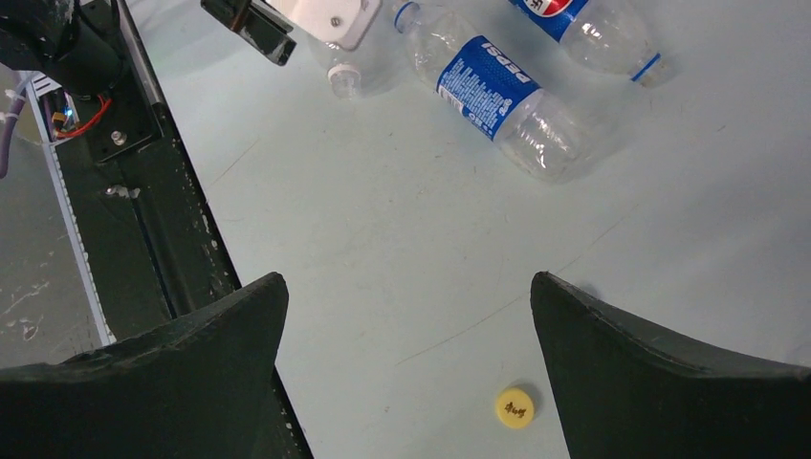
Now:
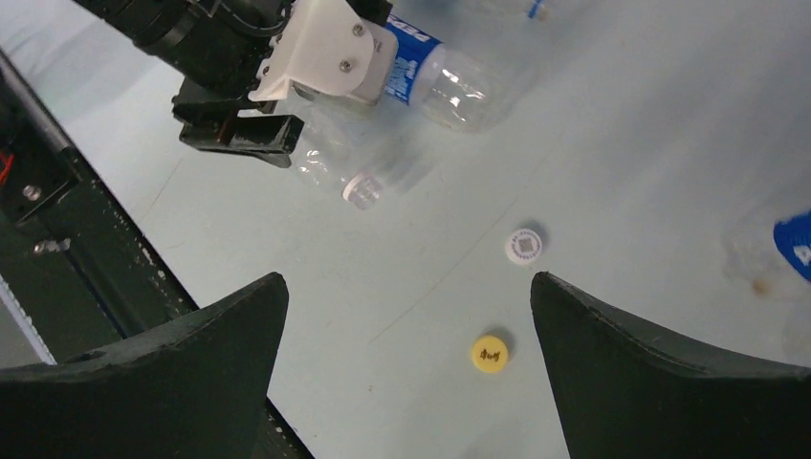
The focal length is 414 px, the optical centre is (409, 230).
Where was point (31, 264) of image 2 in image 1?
[100, 204]
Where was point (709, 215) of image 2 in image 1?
[778, 326]
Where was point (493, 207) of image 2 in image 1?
[551, 261]
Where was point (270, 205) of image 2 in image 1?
[332, 203]
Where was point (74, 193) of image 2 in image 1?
[154, 147]
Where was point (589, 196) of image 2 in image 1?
[653, 274]
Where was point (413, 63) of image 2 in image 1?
[508, 101]
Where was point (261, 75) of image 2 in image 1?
moved
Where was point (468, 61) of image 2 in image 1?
[561, 111]
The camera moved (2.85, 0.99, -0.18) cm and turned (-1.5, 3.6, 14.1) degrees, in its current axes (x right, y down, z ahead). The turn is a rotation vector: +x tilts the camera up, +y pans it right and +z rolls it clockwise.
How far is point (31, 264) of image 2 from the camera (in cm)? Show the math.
Same point in image 1: (100, 204)
Lens distortion: small
Without the rotation = (100, 204) rotated by (1.5, -3.6, -14.1) degrees = (60, 275)
Shift in x = 60 - 31 = 29 px
Pixels from centre = 60 - 409 = -349 px
Depth = (focal length · move right - pixels from centre · move ahead) / shift = (414 · 2.85 - (-349) · (-0.18)) / 29 = (1179.9 - 62.82) / 29 = 1117.08 / 29 = 38.5 cm
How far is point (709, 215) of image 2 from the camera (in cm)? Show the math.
Same point in image 1: (778, 326)
Lens distortion: small
Without the rotation = (778, 326) rotated by (1.5, -3.6, -14.1) degrees = (743, 226)
Shift in x = 743 - 709 = 34 px
Pixels from centre = 743 - 409 = 334 px
Depth = (focal length · move right - pixels from centre · move ahead) / shift = (414 · 2.85 - 334 · (-0.18)) / 34 = (1179.9 - (-60.12)) / 34 = 1240.02 / 34 = 36.5 cm
